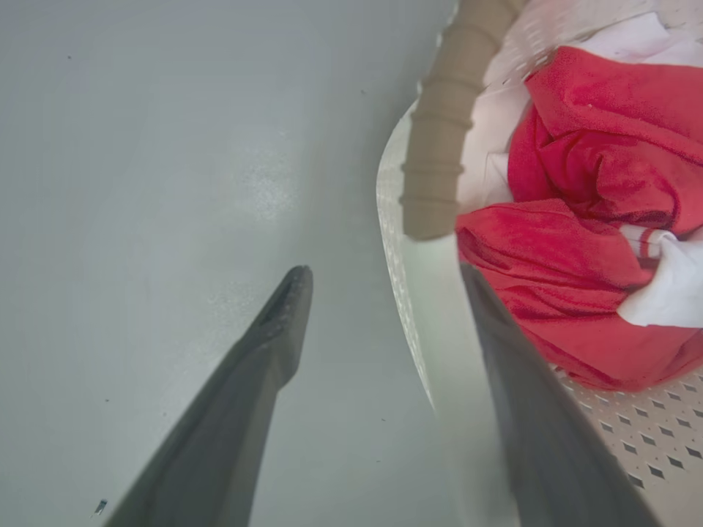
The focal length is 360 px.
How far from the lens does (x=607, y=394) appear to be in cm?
21.6

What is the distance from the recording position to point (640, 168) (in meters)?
0.17

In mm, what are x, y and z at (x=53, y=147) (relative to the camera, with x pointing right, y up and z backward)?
(-178, 70, -225)

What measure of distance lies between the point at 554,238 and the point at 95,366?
305mm

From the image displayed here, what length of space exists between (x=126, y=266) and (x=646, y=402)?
344mm

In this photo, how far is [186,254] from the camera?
9.65 inches

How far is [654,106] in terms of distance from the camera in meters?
0.17

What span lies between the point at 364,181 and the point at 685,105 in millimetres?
193

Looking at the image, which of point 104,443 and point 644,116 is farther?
point 104,443

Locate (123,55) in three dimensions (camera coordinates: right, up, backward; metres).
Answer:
(-0.132, 0.121, -0.214)

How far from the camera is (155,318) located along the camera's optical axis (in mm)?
252

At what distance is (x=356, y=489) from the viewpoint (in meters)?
0.30

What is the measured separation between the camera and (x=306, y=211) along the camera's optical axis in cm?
24.2

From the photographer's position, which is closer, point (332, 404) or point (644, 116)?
point (644, 116)

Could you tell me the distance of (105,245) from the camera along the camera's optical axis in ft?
0.79

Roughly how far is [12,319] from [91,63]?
0.564 ft

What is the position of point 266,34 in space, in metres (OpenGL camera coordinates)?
(-0.050, 0.137, -0.214)

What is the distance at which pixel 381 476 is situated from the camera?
29.6 centimetres

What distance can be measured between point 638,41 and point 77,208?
13.12 inches

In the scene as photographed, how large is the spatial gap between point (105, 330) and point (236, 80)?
18.4cm

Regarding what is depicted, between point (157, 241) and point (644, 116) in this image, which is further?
point (157, 241)
